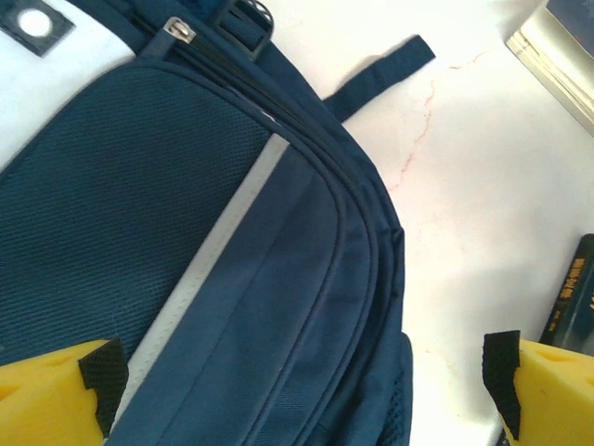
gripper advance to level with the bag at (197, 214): 9 cm
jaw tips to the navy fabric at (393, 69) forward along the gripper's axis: 24 cm
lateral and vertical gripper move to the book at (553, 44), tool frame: right: 22 cm / up: 8 cm
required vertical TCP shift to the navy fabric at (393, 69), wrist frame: up: 6 cm
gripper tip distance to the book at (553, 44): 36 cm
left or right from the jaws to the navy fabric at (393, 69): right
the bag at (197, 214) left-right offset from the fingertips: left: 5 cm
